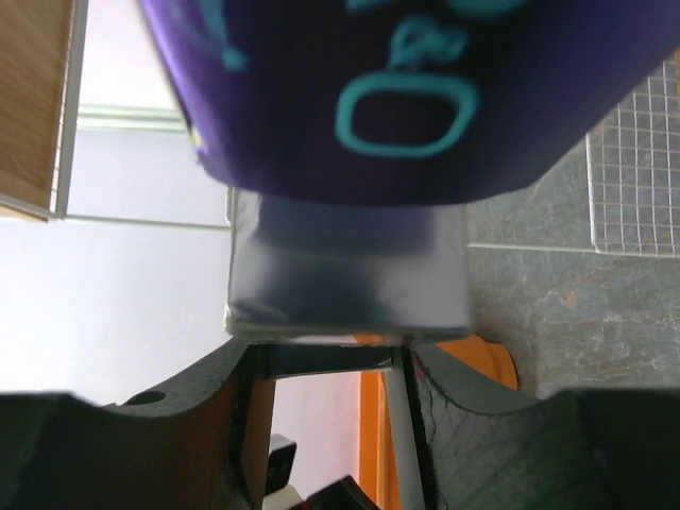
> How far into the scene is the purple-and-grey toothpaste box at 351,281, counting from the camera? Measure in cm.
8 centimeters.
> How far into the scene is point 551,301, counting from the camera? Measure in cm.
44 centimeters.
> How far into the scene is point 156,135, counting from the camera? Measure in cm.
70 centimeters.
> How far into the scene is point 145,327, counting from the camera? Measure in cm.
69 centimeters.
